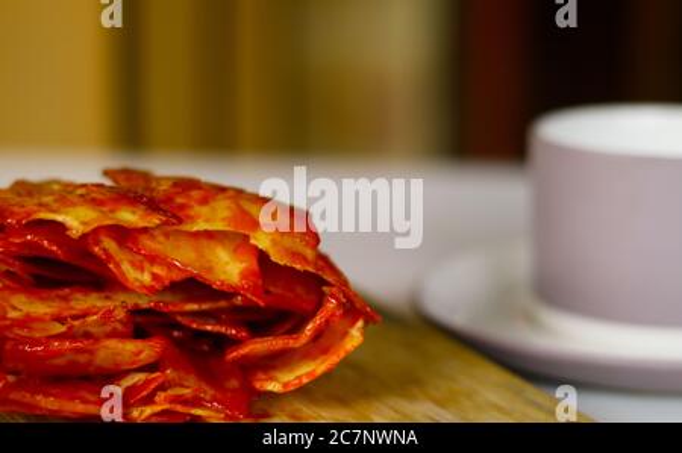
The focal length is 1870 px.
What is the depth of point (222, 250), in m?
0.451
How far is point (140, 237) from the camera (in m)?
0.448
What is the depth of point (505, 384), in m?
0.491
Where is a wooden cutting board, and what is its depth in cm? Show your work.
Position in the image: (414, 384)
Edge pixels: (262, 402), (587, 420)
Apparent size = √((587 - 262)² + (420 - 402)²) = 325 px
Real size ≈ 8.5 cm
Depth = focal length × real size / apparent size = 1870 × 8.5 / 325 = 48.9 cm
